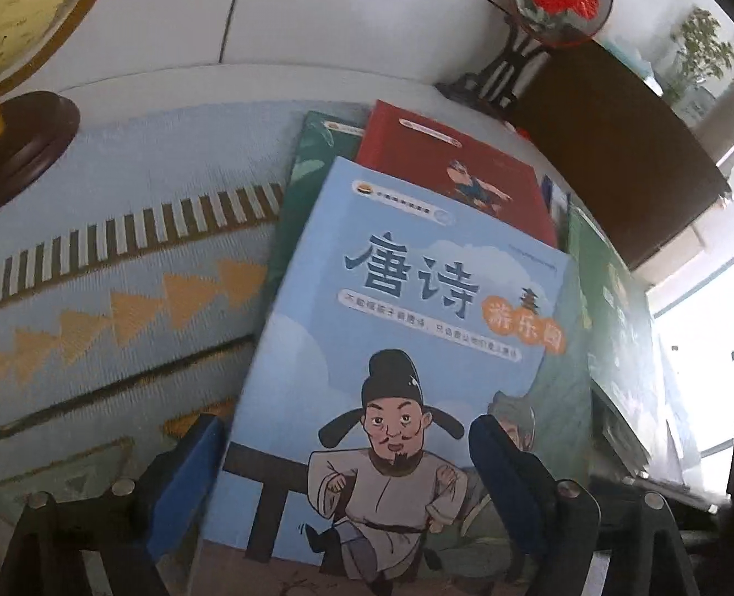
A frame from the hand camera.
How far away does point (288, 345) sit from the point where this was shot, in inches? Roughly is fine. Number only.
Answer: 5
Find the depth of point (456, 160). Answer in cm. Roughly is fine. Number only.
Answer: 25
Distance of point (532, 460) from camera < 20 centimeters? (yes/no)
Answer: Yes
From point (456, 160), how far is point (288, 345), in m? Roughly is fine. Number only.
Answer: 0.21
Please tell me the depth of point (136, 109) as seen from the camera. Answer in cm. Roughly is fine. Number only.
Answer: 18
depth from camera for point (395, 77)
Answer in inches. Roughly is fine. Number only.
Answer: 15
